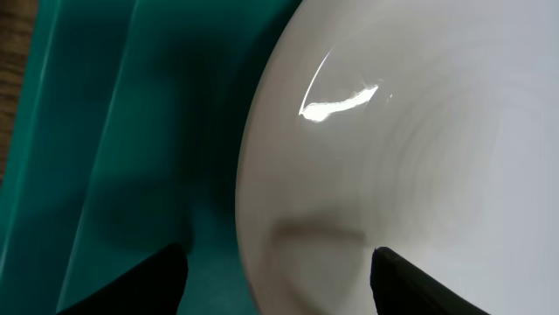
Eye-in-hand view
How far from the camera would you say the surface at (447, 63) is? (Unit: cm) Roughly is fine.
about 9 centimeters
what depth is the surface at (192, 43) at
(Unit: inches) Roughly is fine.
about 4 inches
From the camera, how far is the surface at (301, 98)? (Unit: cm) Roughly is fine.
about 9 centimeters
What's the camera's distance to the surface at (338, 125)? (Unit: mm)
about 92 millimeters
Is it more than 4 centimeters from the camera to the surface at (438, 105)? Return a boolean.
true
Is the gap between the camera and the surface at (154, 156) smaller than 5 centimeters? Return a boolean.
false
